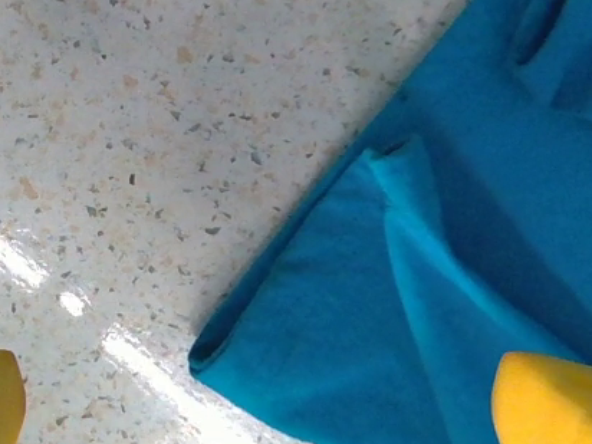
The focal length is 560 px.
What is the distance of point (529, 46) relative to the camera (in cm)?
16.2

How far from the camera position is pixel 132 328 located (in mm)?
176

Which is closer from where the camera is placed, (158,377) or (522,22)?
(522,22)

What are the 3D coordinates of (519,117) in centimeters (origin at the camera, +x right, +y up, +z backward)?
(6.6, 3.1, -16.9)

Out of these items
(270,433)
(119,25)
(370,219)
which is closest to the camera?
(119,25)

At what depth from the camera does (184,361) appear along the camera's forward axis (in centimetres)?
18.1

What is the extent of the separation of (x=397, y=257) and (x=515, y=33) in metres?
0.073

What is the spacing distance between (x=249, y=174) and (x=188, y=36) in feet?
0.143

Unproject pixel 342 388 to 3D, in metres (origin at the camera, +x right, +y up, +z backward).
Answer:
(0.015, -0.053, -0.187)

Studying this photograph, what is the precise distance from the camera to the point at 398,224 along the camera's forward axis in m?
0.167

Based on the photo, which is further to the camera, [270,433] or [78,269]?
[270,433]

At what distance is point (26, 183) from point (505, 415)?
13.6 centimetres

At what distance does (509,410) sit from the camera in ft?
0.309

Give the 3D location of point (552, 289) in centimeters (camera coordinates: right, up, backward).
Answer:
(8.1, -2.1, -18.6)

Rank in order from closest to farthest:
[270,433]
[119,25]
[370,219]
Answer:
[119,25] < [370,219] < [270,433]

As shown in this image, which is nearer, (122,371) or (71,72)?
(71,72)

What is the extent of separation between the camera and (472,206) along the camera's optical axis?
0.175 metres

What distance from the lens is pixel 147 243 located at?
0.168m

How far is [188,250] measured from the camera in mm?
171

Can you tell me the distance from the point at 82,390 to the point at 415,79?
14.2cm

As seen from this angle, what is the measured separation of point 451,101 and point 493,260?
52mm

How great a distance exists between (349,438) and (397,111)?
10.8 cm

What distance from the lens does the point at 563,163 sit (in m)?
0.175
